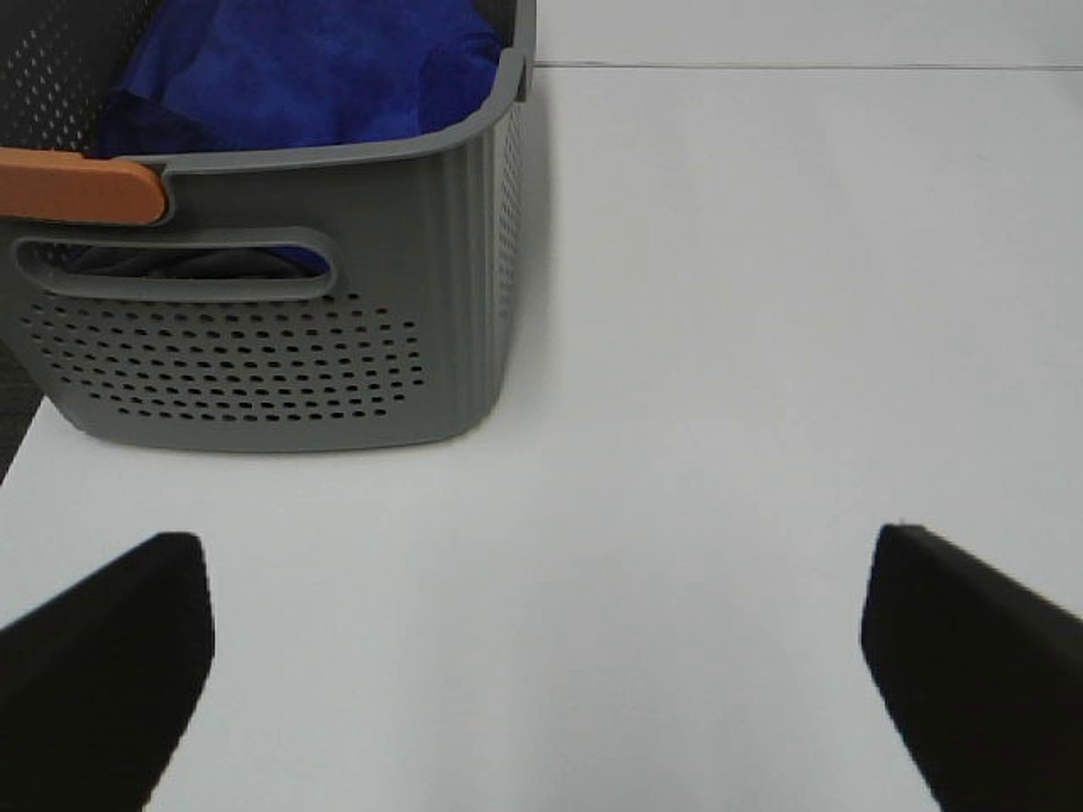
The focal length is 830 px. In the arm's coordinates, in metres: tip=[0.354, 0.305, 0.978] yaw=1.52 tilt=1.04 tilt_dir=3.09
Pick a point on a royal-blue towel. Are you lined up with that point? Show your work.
Royal-blue towel: pixel (313, 70)
Spot straight below the gripper: below the picture
Gap right in the picture ≈ -0.127 m
Gap up in the picture ≈ 0.394 m
Picture right, in the arm's axes = (cos(yaw), sin(yaw)) = (cos(1.52), sin(1.52)) = (0.051, 0.999)
Picture up, in the arm's axes = (-sin(yaw), cos(yaw)) = (-0.999, 0.051)
Move = gap right × picture right + gap up × picture up = -0.127 × (0.051, 0.999) + 0.394 × (-0.999, 0.051) = (-0.400, -0.107) m
Target = tip + move = (0.354, 0.305) + (-0.400, -0.107) = (-0.046, 0.198) m
Distance to move = √((-0.400)² + (-0.107)²) = 0.414 m
Lined up (within 0.02 m)? 0.414 ≥ 0.02, so no
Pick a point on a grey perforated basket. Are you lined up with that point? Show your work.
Grey perforated basket: pixel (286, 366)
Spot straight below the gripper: below the picture
Gap right in the picture ≈ -0.106 m
Gap up in the picture ≈ 0.180 m
Picture right, in the arm's axes = (cos(yaw), sin(yaw)) = (cos(1.52), sin(1.52)) = (0.051, 0.999)
Picture up, in the arm's axes = (-sin(yaw), cos(yaw)) = (-0.999, 0.051)
Move = gap right × picture right + gap up × picture up = -0.106 × (0.051, 0.999) + 0.180 × (-0.999, 0.051) = (-0.185, -0.097) m
Target = tip + move = (0.354, 0.305) + (-0.185, -0.097) = (0.169, 0.208) m
Distance to move = √((-0.185)² + (-0.097)²) = 0.209 m
Lined up (within 0.02 m)? 0.209 ≥ 0.02, so no
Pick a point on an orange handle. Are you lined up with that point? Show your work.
Orange handle: pixel (75, 186)
Spot straight below the gripper: below the picture
Gap right in the picture ≈ -0.153 m
Gap up in the picture ≈ 0.173 m
Picture right, in the arm's axes = (cos(yaw), sin(yaw)) = (cos(1.52), sin(1.52)) = (0.051, 0.999)
Picture up, in the arm's axes = (-sin(yaw), cos(yaw)) = (-0.999, 0.051)
Move = gap right × picture right + gap up × picture up = -0.153 × (0.051, 0.999) + 0.173 × (-0.999, 0.051) = (-0.181, -0.144) m
Target = tip + move = (0.354, 0.305) + (-0.181, -0.144) = (0.173, 0.161) m
Distance to move = √((-0.181)² + (-0.144)²) = 0.231 m
Lined up (within 0.02 m)? 0.231 ≥ 0.02, so no
